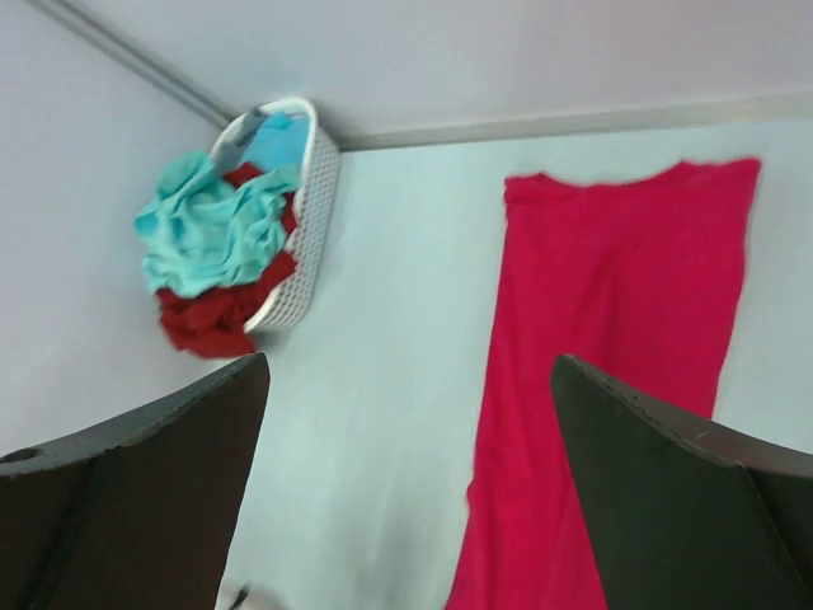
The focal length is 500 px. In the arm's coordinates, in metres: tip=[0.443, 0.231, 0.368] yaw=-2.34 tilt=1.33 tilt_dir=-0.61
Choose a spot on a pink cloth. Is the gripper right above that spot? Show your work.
Pink cloth: at (623, 276)
Going straight down, the gripper lands at: (634, 458)
Offset right in the image ≈ 0.018 m (as if seen from straight overhead; perspective puts the point's pixel left of the landing spot)
Offset up in the image ≈ 0.162 m
Image right, in the arm's axes = (cos(yaw), sin(yaw)) = (cos(-2.34), sin(-2.34)) = (-0.696, -0.718)
Image up, in the arm's axes = (-sin(yaw), cos(yaw)) = (0.718, -0.696)
Move = offset right × image right + offset up × image up = 0.018 × (-0.696, -0.718) + 0.162 × (0.718, -0.696) = (0.104, -0.126) m
Goal = tip + move = (0.443, 0.231) + (0.104, -0.126) = (0.547, 0.105) m
Length of the move = √(0.104² + (-0.126)²) = 0.163 m
Lined up (within 0.02 m)? 0.163 ≥ 0.02, so no
